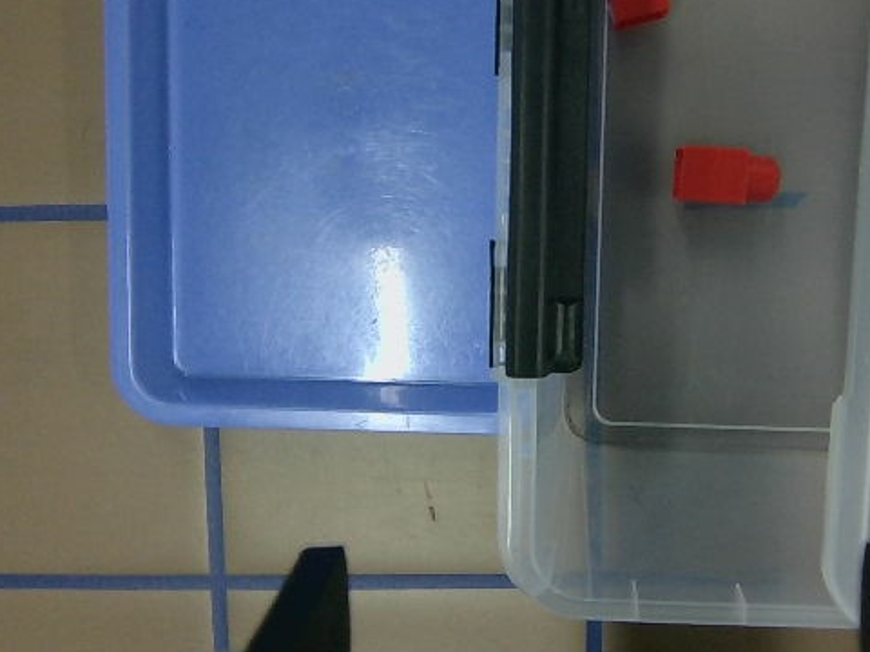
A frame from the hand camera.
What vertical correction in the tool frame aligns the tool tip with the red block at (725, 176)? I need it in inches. Up: 2.6in
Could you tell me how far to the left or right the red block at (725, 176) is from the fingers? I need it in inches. Right: 3.5in
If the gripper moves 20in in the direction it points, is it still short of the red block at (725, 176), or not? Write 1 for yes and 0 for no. 0
